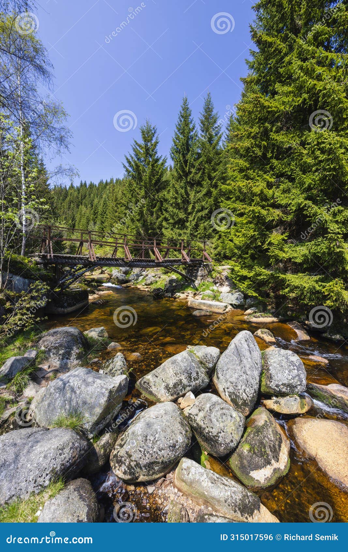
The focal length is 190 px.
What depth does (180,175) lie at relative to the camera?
1869cm

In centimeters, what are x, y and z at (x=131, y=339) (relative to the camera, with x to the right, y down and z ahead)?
(-176, 261, 774)

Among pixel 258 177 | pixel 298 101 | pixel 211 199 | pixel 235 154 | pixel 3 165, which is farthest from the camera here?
pixel 211 199

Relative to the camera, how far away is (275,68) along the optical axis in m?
9.21

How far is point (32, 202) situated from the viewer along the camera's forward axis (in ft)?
16.5

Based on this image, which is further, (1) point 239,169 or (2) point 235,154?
(2) point 235,154

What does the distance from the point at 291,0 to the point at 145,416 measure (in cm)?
1631

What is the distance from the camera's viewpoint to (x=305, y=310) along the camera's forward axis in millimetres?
8477

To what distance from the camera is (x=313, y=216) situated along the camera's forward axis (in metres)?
6.99

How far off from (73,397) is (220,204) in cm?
1453

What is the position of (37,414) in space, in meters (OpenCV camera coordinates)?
(-2.57, 2.61, 3.55)

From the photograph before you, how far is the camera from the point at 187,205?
18.1 m

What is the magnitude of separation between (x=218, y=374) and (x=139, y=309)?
26.9 feet

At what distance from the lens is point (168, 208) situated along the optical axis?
1881 centimetres

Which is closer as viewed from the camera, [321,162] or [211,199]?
[321,162]

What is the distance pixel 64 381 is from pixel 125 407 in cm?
148

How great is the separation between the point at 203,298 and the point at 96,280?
1287 cm

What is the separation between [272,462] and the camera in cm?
315

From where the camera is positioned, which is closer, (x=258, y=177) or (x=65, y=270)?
(x=258, y=177)

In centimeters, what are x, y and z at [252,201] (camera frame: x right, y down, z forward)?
(401, -379, 957)

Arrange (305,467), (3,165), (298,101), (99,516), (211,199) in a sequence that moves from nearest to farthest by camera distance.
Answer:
(99,516) → (305,467) → (3,165) → (298,101) → (211,199)

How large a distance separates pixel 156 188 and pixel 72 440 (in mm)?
22240

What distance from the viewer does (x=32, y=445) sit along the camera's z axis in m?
2.74
